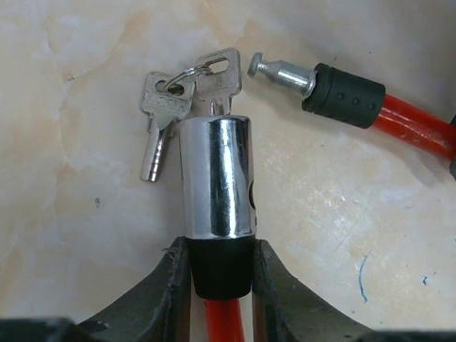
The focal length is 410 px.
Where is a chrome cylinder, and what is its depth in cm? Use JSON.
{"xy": [215, 136], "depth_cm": 12.9}
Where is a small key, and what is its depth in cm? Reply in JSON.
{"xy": [218, 84], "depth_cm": 14.9}
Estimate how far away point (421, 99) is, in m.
0.170
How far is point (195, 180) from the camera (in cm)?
13.2
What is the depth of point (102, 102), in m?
0.151
